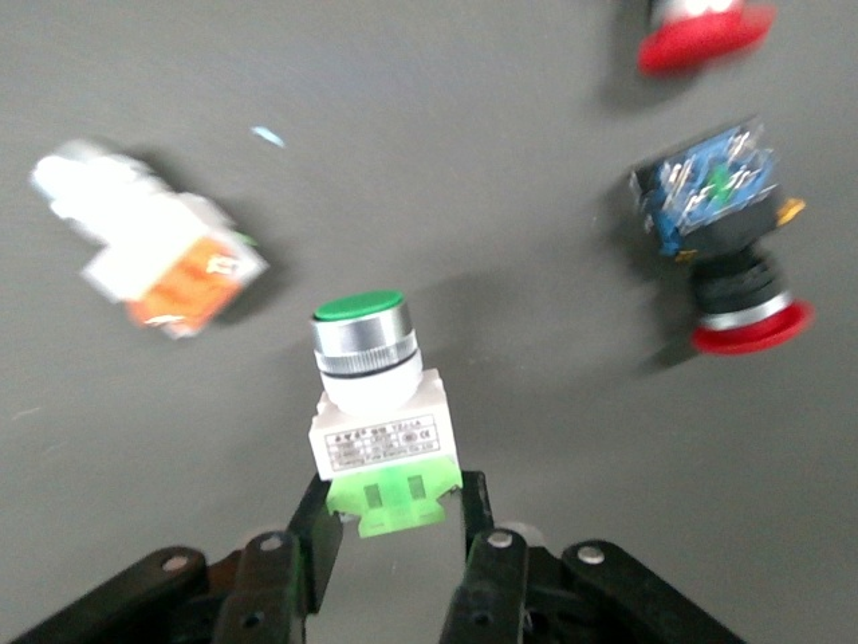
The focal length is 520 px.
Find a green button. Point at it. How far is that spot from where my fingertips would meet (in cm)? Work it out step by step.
Where the fingertips would meet: at (400, 524), depth ~ 16.4 cm
Green button: at (370, 302), depth ~ 14.2 cm
Ahead = object depth - fingertip depth = 14.2 - 16.4 = -2.2 cm
Right of the fingertips ~ -0.7 cm
Down from the fingertips ~ -6.9 cm
Distance = sqrt(ahead**2 + right**2 + down**2) = sqrt((-2.2)**2 + (-0.7)**2 + (-6.9)**2) = 7.3 cm
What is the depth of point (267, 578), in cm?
10.1
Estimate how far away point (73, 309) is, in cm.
19.5
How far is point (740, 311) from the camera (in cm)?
18.1
